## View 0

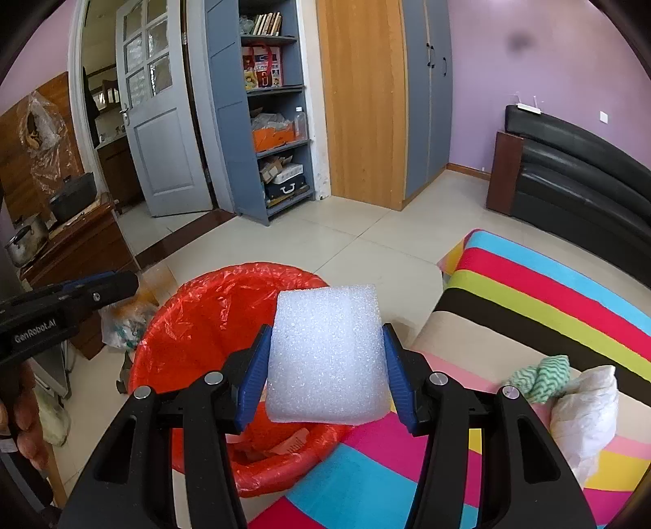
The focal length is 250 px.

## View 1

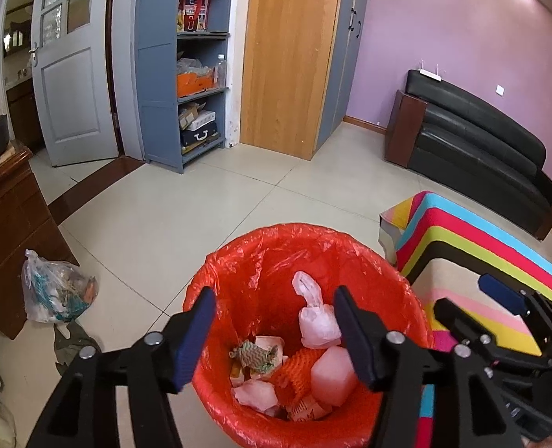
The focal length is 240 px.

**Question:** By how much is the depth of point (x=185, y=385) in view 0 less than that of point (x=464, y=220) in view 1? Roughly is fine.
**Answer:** 122 millimetres

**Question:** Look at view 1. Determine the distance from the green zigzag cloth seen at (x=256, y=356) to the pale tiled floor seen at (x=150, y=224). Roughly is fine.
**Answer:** 774 millimetres

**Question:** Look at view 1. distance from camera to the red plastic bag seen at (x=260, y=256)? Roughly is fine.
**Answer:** 293 millimetres

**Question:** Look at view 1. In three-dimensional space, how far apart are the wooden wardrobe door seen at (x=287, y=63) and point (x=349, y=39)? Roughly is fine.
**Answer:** 580 millimetres

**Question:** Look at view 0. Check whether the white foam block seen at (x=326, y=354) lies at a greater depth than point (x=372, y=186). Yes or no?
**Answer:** no

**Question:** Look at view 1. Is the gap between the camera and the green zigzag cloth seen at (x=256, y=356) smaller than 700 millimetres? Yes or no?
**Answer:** yes

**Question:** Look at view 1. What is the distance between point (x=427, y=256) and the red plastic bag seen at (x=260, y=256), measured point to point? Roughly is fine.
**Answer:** 270 millimetres

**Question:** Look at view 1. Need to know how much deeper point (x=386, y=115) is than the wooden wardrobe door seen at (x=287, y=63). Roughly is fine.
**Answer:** 930 millimetres

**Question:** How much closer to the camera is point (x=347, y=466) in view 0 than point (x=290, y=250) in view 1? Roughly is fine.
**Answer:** 175 millimetres

